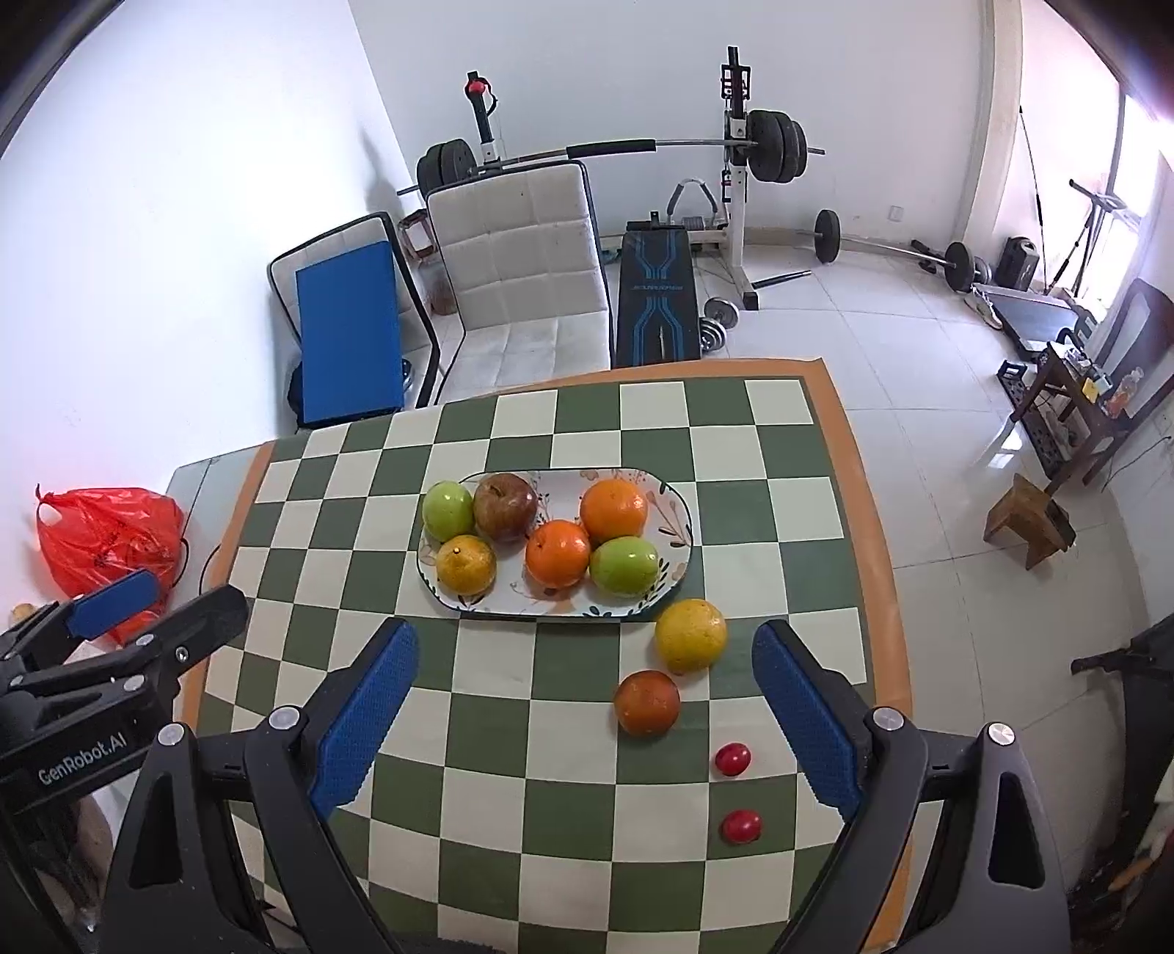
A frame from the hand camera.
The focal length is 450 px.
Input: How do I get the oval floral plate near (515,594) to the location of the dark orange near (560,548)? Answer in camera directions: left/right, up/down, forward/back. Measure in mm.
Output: Right 45 mm, then up 49 mm, then back 34 mm.
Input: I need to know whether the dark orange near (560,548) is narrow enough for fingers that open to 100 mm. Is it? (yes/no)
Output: Yes.
